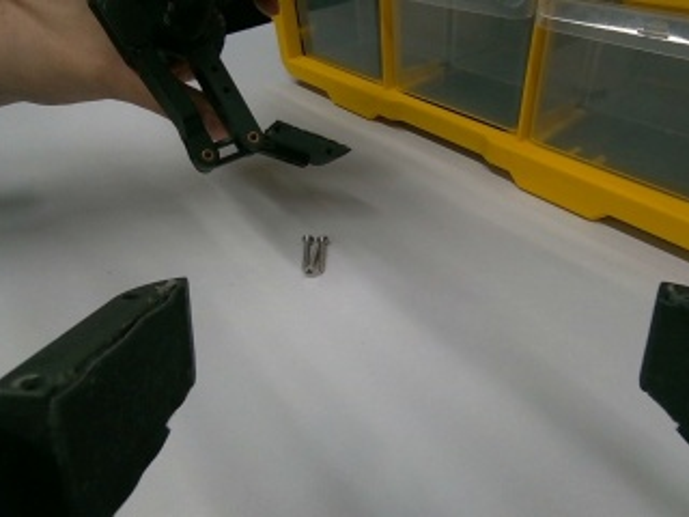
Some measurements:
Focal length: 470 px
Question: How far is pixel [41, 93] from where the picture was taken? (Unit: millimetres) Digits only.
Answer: 242

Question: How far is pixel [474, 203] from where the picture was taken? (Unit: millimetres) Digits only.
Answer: 274

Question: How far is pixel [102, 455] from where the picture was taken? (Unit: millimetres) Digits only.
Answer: 64

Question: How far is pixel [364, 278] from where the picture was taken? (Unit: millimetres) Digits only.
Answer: 237

